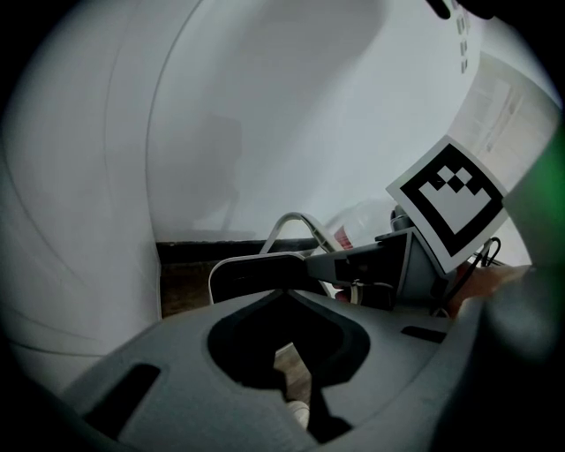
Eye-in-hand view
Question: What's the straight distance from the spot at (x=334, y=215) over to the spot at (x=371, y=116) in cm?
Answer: Approximately 38.5 centimeters.

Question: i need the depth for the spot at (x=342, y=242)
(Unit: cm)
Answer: Approximately 48.1 centimeters.

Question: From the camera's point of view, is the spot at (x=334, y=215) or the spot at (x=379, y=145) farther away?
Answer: The spot at (x=334, y=215).

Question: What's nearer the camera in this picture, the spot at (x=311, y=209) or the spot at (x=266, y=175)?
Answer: The spot at (x=266, y=175).

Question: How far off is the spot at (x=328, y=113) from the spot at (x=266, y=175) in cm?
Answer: Approximately 18.6 centimeters.

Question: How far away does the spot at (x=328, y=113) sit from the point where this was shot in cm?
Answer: Approximately 21.4 centimeters.

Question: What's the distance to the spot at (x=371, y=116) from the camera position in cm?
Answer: Approximately 24.6 centimeters.

